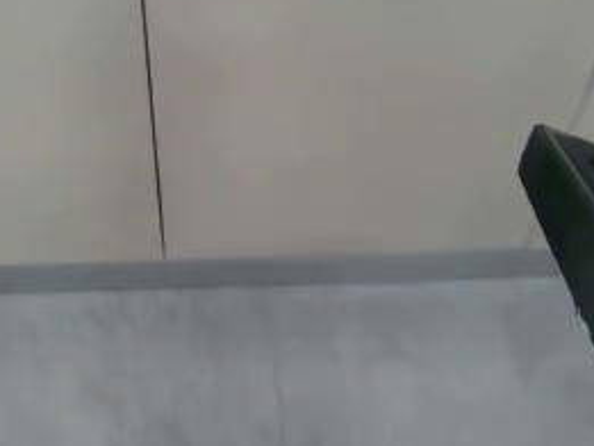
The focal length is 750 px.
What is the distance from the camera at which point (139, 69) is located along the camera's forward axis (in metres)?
0.665

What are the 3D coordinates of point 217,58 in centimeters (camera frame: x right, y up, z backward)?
(-7.4, 15.0, -66.5)

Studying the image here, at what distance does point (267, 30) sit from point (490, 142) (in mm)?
272

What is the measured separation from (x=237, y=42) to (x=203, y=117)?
9.5 cm

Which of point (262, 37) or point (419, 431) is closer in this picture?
point (262, 37)

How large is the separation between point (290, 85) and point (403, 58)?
0.346 feet

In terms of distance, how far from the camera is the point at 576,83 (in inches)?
28.91

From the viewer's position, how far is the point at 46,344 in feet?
3.135

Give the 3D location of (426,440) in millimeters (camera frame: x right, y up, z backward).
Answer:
(141, -243, -878)

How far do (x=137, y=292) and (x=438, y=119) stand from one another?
495mm

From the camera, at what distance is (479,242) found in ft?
3.003

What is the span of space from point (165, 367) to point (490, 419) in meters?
0.389

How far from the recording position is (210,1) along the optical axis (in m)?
0.618

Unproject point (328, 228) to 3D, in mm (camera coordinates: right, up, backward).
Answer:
(32, -5, -868)

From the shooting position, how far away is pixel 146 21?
627mm

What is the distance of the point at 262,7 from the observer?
628 millimetres

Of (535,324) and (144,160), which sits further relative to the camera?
(535,324)

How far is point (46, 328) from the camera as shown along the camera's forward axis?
38.34 inches

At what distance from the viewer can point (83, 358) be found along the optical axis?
940 millimetres

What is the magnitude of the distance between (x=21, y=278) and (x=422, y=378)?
53.8cm
